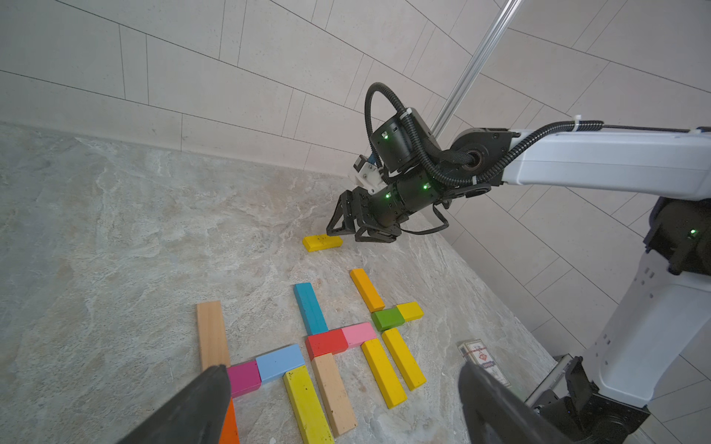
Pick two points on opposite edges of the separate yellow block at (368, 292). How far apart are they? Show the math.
Actual size ≈ 8.9 cm
Endpoints: (356, 269), (378, 310)
Apparent size = √((378 - 356)² + (310 - 269)²) = 47 px
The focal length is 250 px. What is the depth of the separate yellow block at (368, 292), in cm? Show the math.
Depth = focal length · actual size / apparent size = 250 · 8.9 / 47 = 47.3 cm
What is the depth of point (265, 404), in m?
0.29
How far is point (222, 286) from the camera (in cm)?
36.9
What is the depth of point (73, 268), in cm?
29.8
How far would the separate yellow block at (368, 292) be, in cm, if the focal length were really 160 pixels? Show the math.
Depth = focal length · actual size / apparent size = 160 · 8.9 / 47 = 30.3 cm
